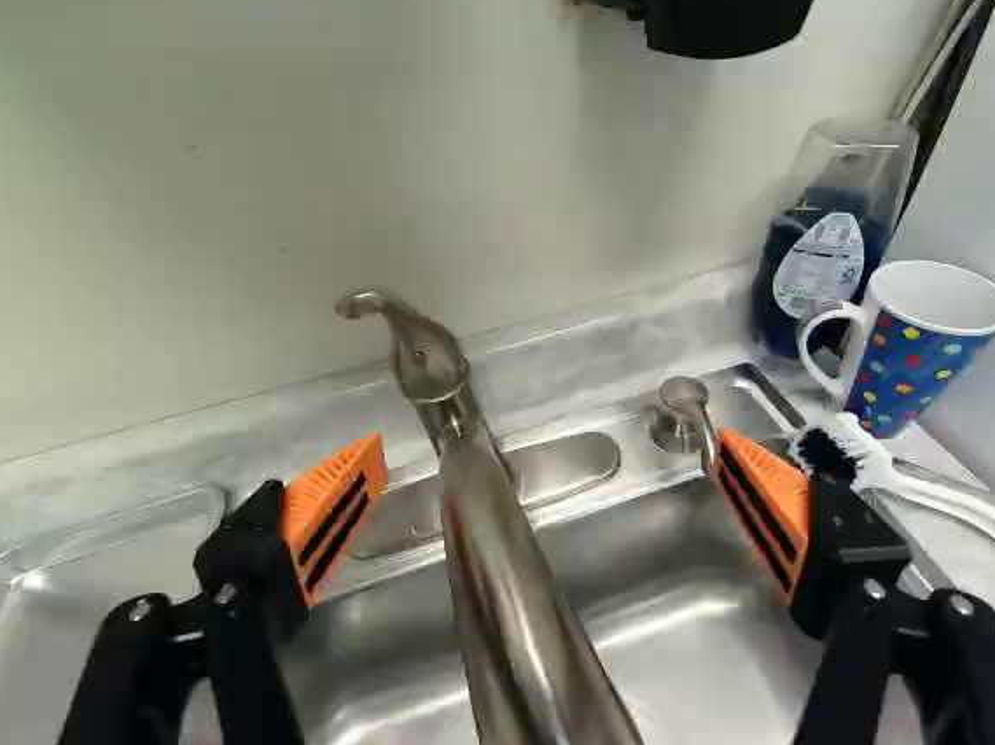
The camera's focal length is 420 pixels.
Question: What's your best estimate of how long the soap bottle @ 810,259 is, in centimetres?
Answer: 21.6 cm

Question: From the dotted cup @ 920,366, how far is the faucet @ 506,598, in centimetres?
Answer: 34.6 cm

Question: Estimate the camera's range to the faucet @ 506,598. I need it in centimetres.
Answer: 14.1 cm

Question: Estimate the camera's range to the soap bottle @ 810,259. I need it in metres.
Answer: 0.356 m

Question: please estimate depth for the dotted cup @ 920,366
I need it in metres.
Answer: 0.308 m

